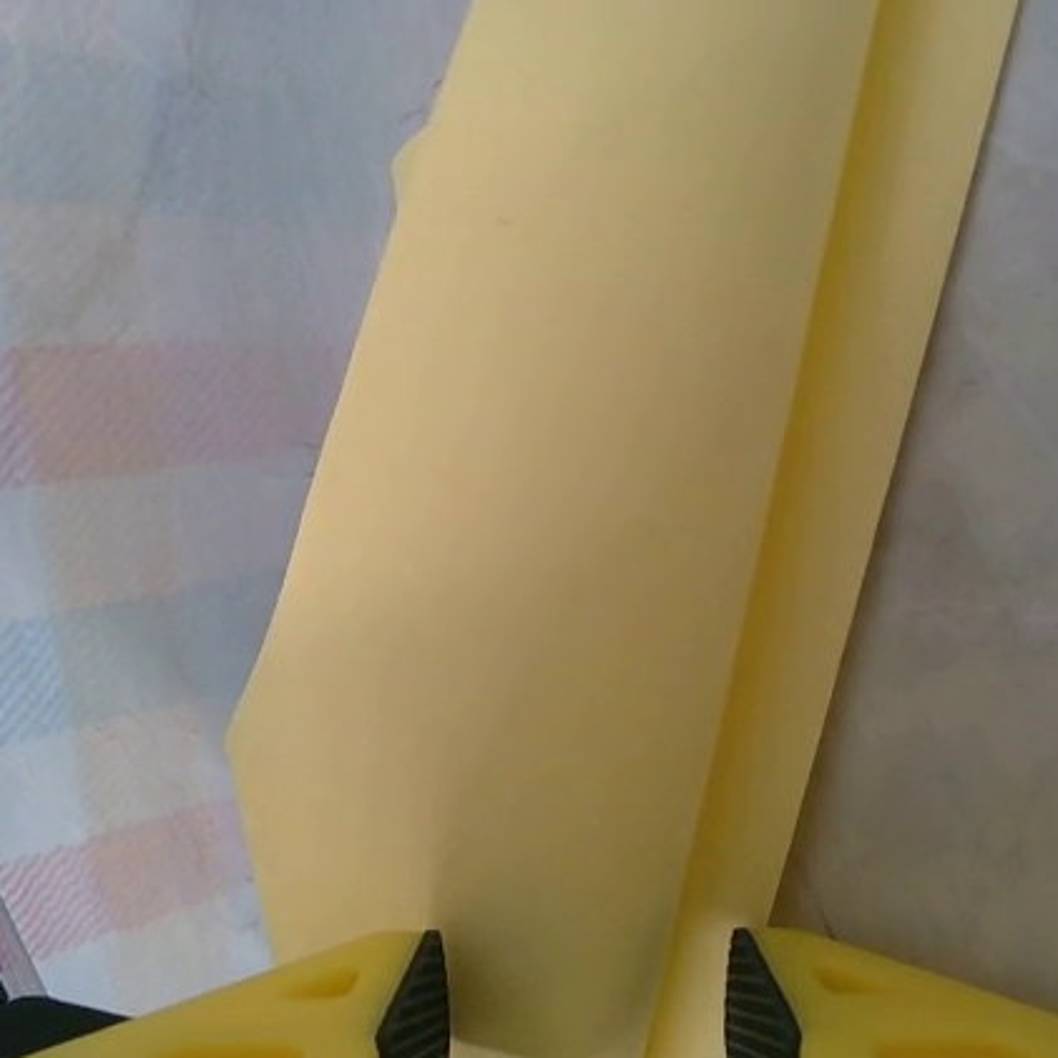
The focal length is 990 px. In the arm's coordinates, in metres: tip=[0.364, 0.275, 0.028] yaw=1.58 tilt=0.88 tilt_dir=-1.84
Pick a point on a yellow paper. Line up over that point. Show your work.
Yellow paper: at (473, 735)
Going straight down, the gripper lands at: (632, 955)
Gap right in the picture ~ -0.015 m
Gap up in the picture ~ 0.020 m
Picture right, in the arm's axes = (cos(yaw), sin(yaw)) = (cos(1.58), sin(1.58)) = (-0.009, 1.000)
Picture up, in the arm's axes = (-sin(yaw), cos(yaw)) = (-1.000, -0.009)
Move = gap right * picture right + gap up * picture up = -0.015 * (-0.009, 1.000) + 0.020 * (-1.000, -0.009) = (-0.020, -0.015) m
Target = tip + move = (0.364, 0.275) + (-0.020, -0.015) = (0.344, 0.260) m
Distance to move = sqrt((-0.020)**2 + (-0.015)**2) = 0.025 m
Lined up already (within 0.02 m)? 0.025 >= 0.02, so no
